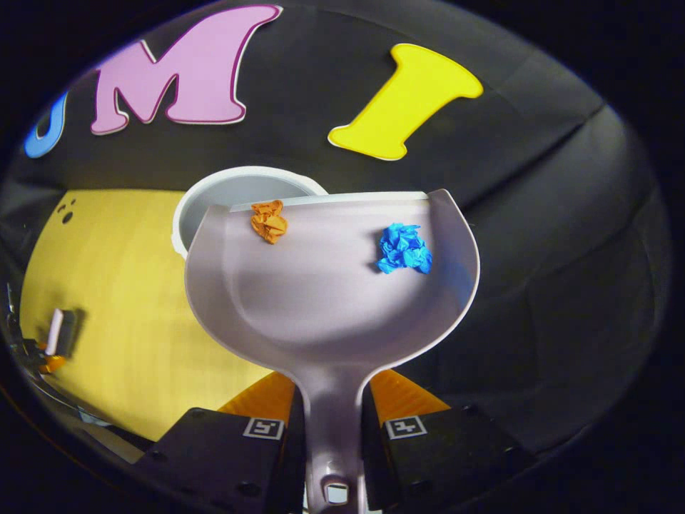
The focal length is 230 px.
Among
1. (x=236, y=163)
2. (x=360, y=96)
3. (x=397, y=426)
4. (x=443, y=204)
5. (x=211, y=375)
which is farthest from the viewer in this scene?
(x=236, y=163)

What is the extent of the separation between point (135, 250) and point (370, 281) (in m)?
0.57

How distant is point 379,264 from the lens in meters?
0.18

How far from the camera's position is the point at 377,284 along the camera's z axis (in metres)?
0.18

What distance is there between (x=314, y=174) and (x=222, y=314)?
417 millimetres

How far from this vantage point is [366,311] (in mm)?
169

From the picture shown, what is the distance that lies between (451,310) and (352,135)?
369mm

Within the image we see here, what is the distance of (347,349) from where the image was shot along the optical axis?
151 millimetres

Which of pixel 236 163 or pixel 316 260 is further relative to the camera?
pixel 236 163

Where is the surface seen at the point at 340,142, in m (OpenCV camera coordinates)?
(-0.002, -0.244, 0.380)

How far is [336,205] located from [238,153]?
13.01 inches

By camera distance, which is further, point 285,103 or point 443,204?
point 285,103

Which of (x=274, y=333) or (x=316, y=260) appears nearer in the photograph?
(x=274, y=333)

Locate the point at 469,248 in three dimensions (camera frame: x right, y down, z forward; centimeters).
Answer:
(9.3, -0.7, 14.8)

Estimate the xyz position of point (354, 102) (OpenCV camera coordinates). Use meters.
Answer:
(0.024, -0.281, 0.286)

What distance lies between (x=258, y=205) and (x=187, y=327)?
353 mm

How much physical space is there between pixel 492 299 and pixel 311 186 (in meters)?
0.52

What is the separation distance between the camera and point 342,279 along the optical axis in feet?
0.59

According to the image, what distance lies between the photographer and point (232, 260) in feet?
0.62

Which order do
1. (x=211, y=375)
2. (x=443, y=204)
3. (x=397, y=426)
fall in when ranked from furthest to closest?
1. (x=211, y=375)
2. (x=443, y=204)
3. (x=397, y=426)

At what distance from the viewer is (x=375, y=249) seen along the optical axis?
18.8 centimetres

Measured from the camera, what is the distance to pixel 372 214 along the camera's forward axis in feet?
0.65

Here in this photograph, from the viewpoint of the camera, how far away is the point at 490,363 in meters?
0.47
